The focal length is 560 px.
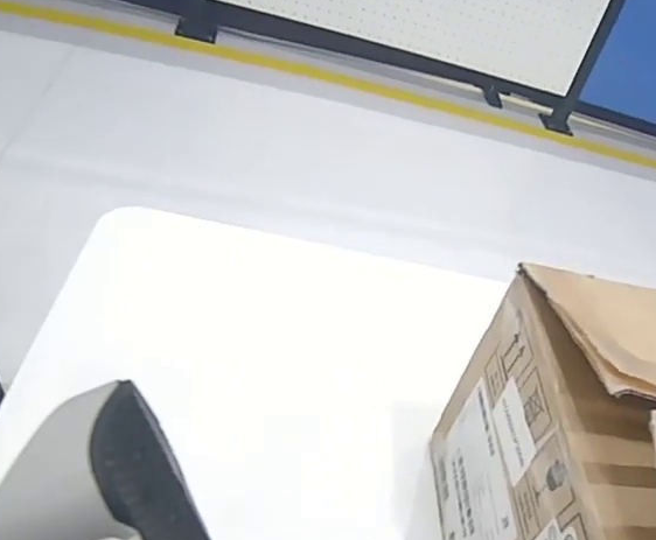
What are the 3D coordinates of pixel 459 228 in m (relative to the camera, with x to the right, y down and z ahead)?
(0.410, -0.134, 1.774)

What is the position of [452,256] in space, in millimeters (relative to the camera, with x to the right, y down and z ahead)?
(364, -45, 1655)

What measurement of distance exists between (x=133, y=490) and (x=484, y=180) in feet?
6.751

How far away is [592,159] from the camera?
7.744 feet

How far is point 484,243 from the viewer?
1744 millimetres

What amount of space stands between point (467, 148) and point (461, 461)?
6.519 feet

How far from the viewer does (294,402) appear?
15.62 inches

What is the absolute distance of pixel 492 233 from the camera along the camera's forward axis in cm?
179.2

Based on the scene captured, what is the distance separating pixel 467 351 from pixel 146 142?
147.0 centimetres

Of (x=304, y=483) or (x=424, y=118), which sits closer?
(x=304, y=483)

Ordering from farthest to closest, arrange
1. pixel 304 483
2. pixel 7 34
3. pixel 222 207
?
1. pixel 7 34
2. pixel 222 207
3. pixel 304 483

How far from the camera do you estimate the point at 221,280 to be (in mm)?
479

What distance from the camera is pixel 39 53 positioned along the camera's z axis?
196.5 centimetres

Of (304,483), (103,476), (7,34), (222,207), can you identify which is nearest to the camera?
(103,476)

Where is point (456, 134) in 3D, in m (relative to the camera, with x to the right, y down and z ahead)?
(0.494, -0.514, 2.229)

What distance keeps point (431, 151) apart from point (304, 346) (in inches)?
69.47

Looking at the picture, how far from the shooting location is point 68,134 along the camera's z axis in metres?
1.681

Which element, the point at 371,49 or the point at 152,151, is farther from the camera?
the point at 371,49

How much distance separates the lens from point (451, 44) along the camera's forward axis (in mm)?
2358

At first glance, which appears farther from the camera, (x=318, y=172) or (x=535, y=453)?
(x=318, y=172)

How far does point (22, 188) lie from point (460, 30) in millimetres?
1660

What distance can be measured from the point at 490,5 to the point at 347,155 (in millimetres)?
888

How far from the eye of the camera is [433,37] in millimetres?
2347
